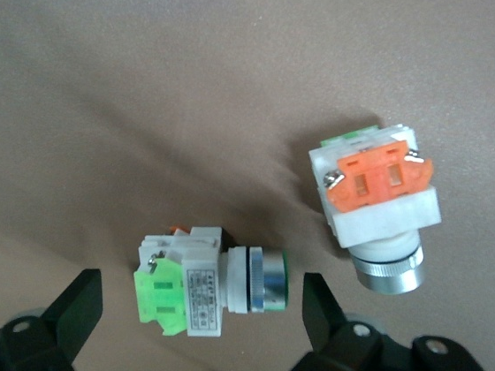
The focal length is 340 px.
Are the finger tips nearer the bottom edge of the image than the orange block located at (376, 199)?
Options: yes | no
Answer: yes
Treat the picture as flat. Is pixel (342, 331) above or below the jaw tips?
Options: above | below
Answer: below
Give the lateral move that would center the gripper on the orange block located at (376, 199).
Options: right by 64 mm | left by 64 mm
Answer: right by 64 mm
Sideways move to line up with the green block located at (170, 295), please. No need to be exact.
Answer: left by 12 mm
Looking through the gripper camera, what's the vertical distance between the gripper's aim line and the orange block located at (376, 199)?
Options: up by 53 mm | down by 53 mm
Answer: up by 53 mm
